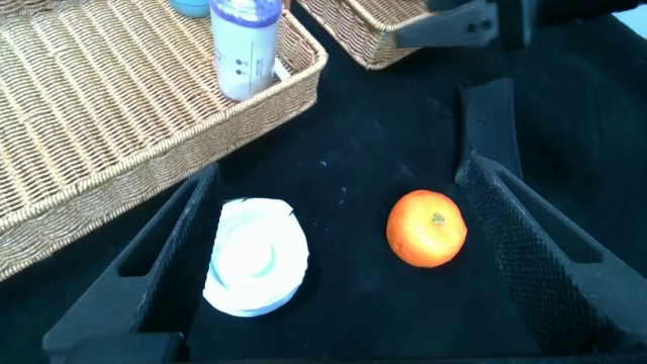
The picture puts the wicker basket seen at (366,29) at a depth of 16.4 inches.
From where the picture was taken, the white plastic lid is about 11.2 inches away.
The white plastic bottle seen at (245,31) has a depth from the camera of 11.4 inches.
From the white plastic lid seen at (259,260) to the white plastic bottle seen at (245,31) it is 8.0 inches.
